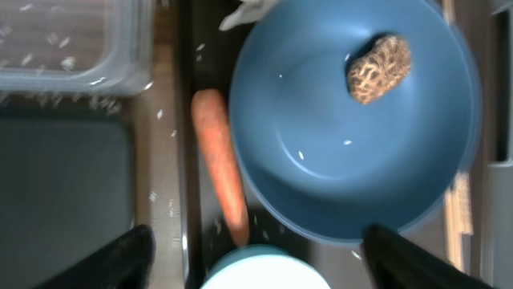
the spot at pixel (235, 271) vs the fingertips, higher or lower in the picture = lower
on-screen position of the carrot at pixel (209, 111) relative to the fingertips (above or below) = above
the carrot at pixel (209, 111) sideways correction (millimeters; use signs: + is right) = -36
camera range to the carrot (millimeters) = 198
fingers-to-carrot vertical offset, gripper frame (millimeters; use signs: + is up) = 7
